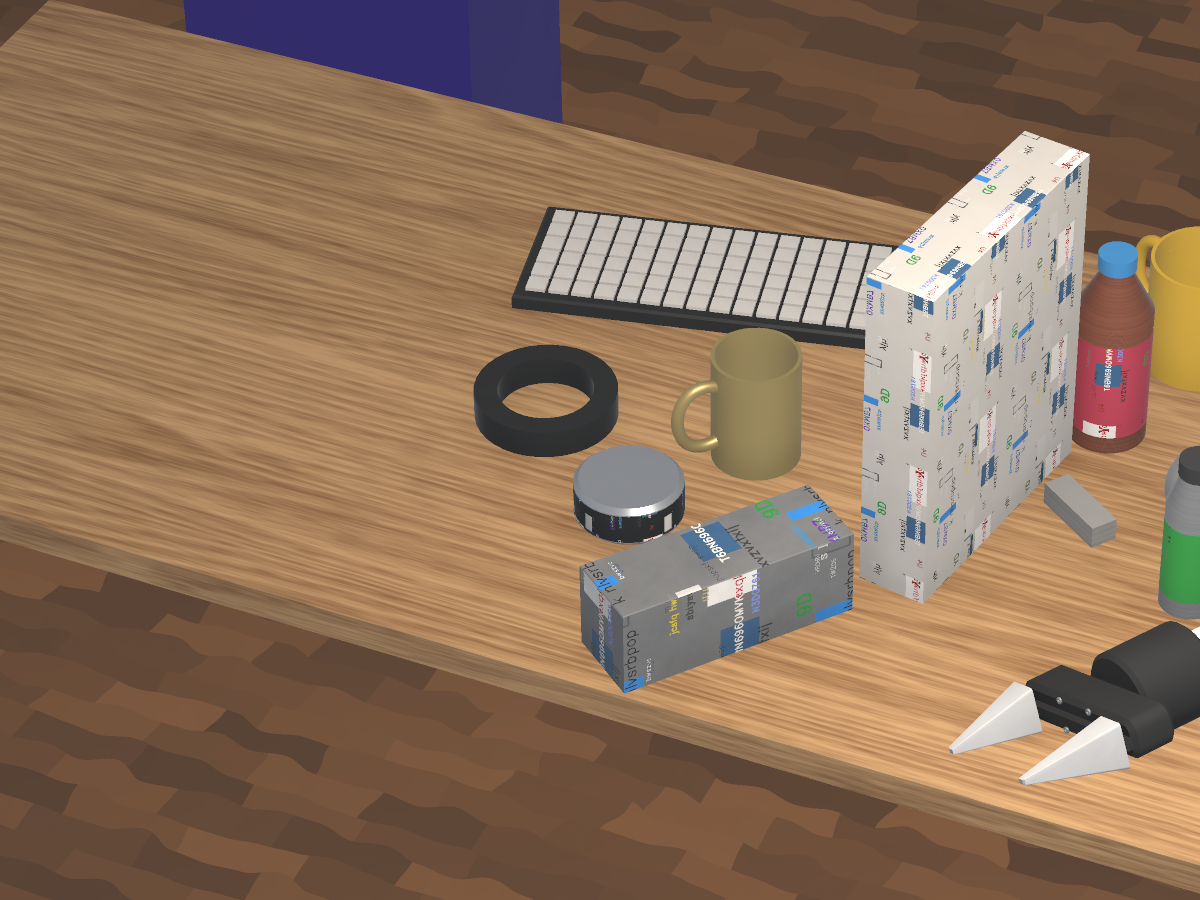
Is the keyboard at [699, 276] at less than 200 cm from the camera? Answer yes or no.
No
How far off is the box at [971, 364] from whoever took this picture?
311 cm
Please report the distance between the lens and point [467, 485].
331 cm
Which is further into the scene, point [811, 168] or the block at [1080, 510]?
Point [811, 168]
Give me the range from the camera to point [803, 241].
352 cm
